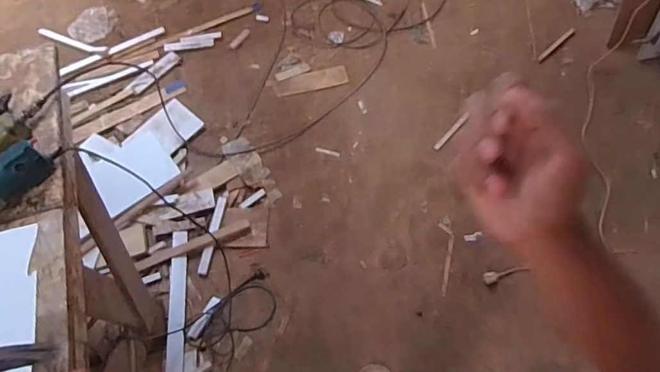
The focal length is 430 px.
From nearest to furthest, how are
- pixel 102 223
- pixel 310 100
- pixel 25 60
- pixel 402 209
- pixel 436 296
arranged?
pixel 25 60 → pixel 102 223 → pixel 436 296 → pixel 402 209 → pixel 310 100

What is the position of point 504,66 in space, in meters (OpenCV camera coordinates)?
(0.774, -0.530, 1.910)

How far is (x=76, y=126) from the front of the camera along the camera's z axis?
1761mm

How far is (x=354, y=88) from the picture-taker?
6.214 feet

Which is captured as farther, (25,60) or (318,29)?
(318,29)

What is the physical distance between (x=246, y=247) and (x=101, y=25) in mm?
1386

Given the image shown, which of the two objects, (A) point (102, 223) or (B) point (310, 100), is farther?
(B) point (310, 100)

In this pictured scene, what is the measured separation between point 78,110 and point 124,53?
0.38 metres

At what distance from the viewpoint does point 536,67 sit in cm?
194.9

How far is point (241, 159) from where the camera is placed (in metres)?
1.73

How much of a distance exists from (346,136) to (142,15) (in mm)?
1220

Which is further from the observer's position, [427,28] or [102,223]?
[427,28]

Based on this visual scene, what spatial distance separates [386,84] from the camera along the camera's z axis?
190.5 centimetres

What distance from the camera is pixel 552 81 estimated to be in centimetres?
192.6

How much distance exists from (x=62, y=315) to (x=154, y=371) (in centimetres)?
68.6

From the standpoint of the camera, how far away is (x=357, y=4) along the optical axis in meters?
2.10

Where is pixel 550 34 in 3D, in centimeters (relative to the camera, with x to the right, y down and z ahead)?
(101.4, -69.6, 197.9)

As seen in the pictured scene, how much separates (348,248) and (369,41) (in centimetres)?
101.0

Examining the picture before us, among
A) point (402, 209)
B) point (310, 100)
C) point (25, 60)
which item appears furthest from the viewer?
point (310, 100)

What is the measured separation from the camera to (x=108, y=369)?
3.264ft

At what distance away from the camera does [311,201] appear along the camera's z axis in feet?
5.43

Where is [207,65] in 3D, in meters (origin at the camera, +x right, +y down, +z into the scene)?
(-0.554, -0.545, 1.954)

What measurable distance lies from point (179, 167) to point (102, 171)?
31.1cm
